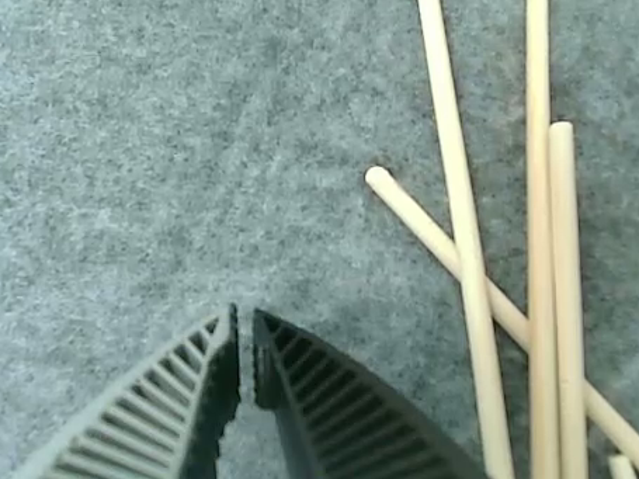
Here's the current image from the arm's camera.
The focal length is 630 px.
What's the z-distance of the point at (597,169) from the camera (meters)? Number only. 0.168
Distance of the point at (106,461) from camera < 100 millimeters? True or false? true
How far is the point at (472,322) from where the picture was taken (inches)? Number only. 6.0
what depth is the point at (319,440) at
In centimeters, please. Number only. 9.1
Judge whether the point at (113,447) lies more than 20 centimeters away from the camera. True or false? false
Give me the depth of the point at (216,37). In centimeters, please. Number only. 17.1
